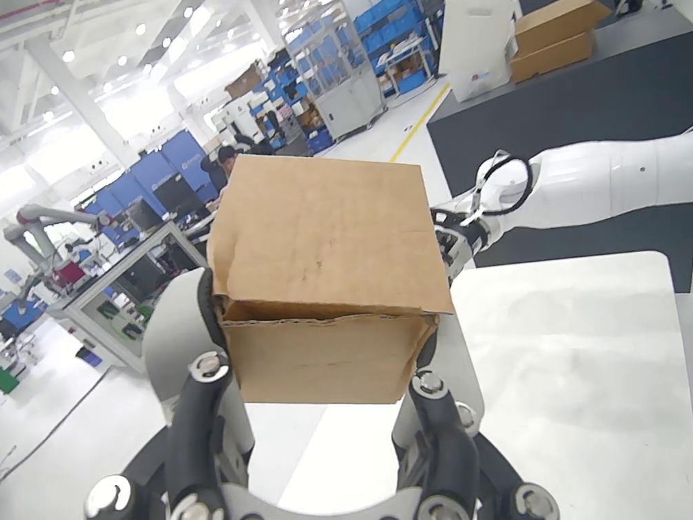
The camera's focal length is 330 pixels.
(1) Not the length, the width: how wide is the carton, in mm? Format: JSON
Solution: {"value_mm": 76}
(2) Find the distance between the carton and the camera. Report lengths in mm. Format: JSON
Solution: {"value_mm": 104}
